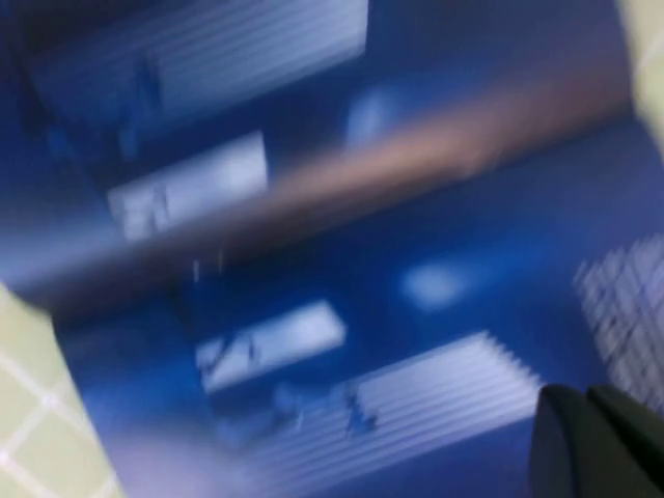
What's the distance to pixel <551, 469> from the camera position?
About 9.6 cm from the camera.

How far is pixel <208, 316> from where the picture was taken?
Its depth is about 29.0 cm.

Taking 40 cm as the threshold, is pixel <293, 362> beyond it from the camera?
Nope

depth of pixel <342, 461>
I'd say 28.9 cm.

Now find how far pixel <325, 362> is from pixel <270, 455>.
approx 5.0 cm

